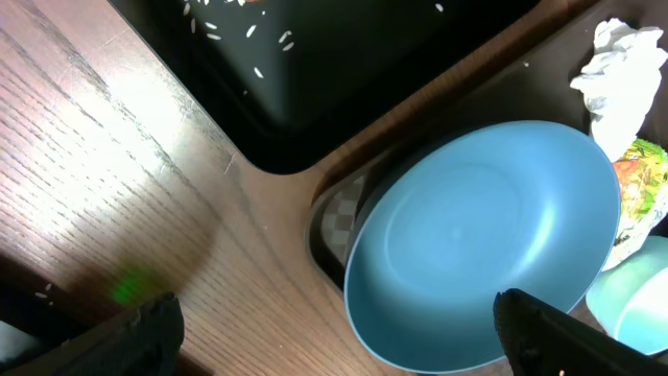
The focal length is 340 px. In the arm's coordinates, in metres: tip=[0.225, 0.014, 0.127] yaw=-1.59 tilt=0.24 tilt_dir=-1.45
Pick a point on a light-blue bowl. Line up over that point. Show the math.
Light-blue bowl: pixel (493, 220)
Where the gripper would land: (292, 177)
Gap right in the image ≈ 0.160 m
Gap up in the image ≈ -0.064 m
Image right, in the arm's axes = (cos(yaw), sin(yaw)) = (cos(-1.59), sin(-1.59)) = (-0.019, -1.000)
Image up, in the arm's axes = (-sin(yaw), cos(yaw)) = (1.000, -0.019)
Move = gap right × image right + gap up × image up = 0.160 × (-0.019, -1.000) + (-0.064) × (1.000, -0.019) = (-0.067, -0.159) m
Target = tip + move = (0.225, 0.014) + (-0.067, -0.159) = (0.158, -0.145) m
Distance to move = √((-0.067)² + (-0.159)²) = 0.173 m
Lined up before moving (within 0.02 m)? 0.173 ≥ 0.02, so no
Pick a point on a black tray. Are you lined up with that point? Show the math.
Black tray: pixel (374, 47)
Where the gripper would land: (292, 177)
Gap right in the image ≈ 0.055 m
Gap up in the image ≈ 0.064 m
Image right, in the arm's axes = (cos(yaw), sin(yaw)) = (cos(-1.59), sin(-1.59)) = (-0.019, -1.000)
Image up, in the arm's axes = (-sin(yaw), cos(yaw)) = (1.000, -0.019)
Move = gap right × image right + gap up × image up = 0.055 × (-0.019, -1.000) + 0.064 × (1.000, -0.019) = (0.063, -0.056) m
Target = tip + move = (0.225, 0.014) + (0.063, -0.056) = (0.288, -0.042) m
Distance to move = √(0.063² + (-0.056)²) = 0.084 m
Lined up (within 0.02 m)? 0.084 ≥ 0.02, so no
